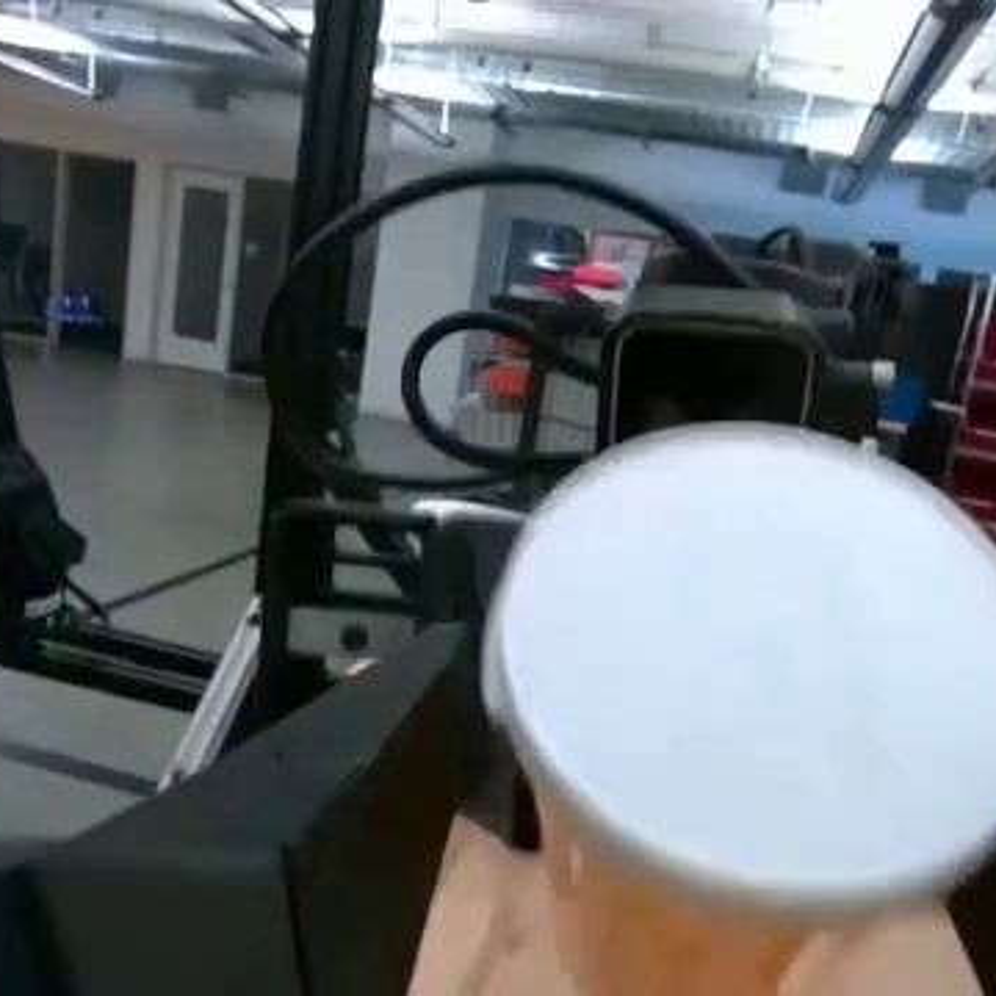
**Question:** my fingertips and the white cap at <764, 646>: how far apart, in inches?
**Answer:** 1.5 inches

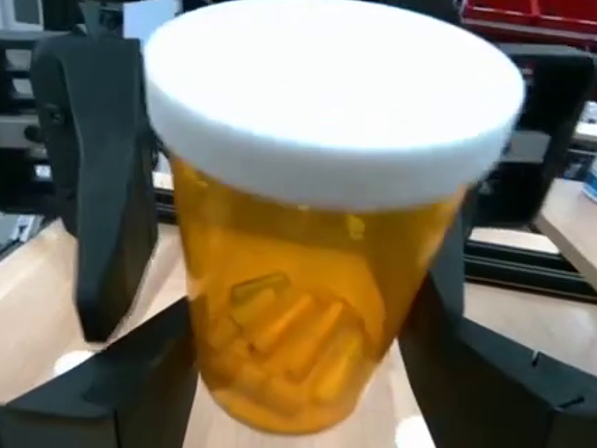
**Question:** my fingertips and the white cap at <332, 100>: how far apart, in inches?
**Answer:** 2.5 inches

